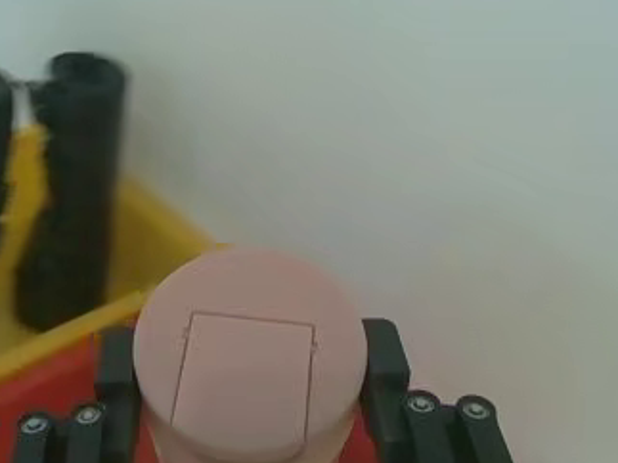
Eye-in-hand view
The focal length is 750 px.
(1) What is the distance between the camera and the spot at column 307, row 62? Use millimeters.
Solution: 345 mm from the camera.
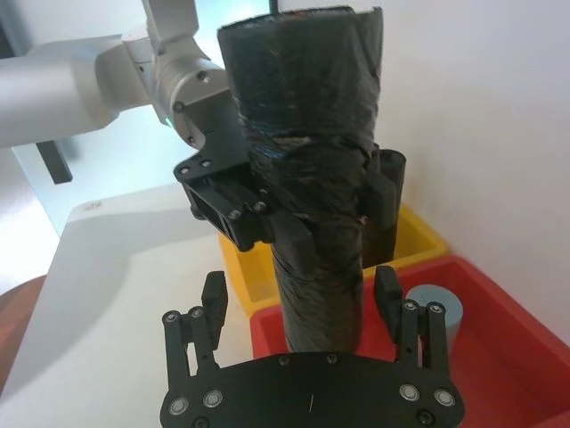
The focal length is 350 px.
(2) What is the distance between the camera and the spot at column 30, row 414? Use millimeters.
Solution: 352 mm from the camera.
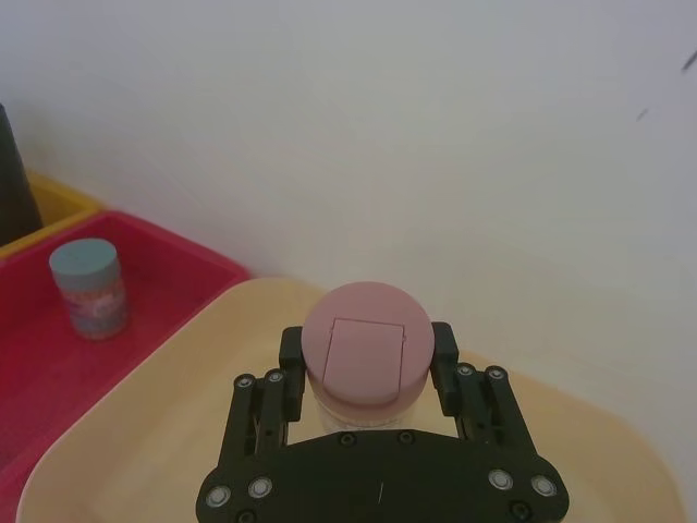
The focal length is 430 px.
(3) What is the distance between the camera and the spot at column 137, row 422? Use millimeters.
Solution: 290 mm from the camera.
